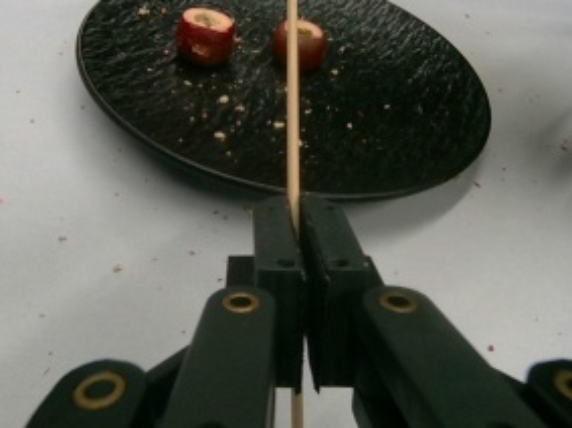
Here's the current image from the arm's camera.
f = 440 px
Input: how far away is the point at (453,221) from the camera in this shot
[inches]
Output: 7.9 in
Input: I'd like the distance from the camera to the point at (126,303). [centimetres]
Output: 14.2 cm
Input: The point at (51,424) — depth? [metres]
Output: 0.049 m
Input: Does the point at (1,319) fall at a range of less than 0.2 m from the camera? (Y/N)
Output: Y
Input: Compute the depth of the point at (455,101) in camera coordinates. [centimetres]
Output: 23.3 cm
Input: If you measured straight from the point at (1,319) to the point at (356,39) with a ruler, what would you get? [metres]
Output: 0.240 m
